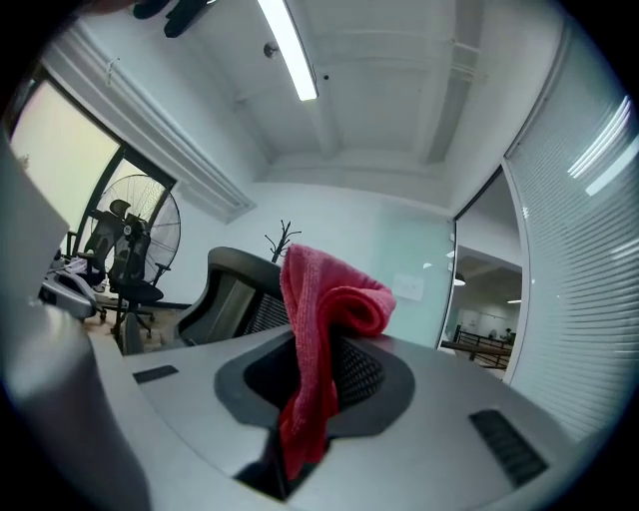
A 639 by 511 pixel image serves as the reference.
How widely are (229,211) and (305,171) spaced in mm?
1521

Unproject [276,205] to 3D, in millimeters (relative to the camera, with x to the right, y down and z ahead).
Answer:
(-664, -717, 2180)

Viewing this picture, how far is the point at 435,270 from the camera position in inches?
51.80

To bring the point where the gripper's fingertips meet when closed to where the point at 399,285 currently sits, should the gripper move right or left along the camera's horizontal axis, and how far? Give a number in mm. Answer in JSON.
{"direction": "right", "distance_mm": 803}

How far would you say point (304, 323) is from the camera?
78 millimetres

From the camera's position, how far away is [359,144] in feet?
7.007

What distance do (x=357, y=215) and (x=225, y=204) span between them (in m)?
2.221

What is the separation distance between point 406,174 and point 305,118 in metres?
1.744

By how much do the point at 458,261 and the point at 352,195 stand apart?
147.6cm

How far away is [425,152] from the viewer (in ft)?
5.535

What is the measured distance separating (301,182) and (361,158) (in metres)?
1.058

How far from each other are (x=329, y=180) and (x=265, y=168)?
4.856ft

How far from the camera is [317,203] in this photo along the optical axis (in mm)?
1983

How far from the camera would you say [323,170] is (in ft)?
7.343

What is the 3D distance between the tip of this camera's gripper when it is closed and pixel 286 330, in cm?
2.6

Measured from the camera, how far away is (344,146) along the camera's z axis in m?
2.260

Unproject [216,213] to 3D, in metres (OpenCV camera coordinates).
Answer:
(-1.765, -0.669, 2.229)

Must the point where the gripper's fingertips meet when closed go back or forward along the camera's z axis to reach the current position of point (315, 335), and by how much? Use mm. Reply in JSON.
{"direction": "back", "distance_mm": 28}

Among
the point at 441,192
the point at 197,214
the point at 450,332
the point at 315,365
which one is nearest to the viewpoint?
the point at 315,365

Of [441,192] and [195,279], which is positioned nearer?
[441,192]

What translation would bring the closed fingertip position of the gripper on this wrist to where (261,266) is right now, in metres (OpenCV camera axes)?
(-0.053, -0.038, 0.041)

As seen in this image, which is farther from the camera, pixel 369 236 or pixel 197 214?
pixel 197 214

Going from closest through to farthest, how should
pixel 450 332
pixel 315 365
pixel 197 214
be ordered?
pixel 315 365 → pixel 450 332 → pixel 197 214

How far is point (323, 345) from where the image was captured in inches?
3.29

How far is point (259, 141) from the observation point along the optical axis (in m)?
2.299

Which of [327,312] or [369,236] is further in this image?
[369,236]

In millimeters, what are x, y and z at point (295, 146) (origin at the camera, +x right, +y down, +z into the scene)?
(-460, -1969, 2436)
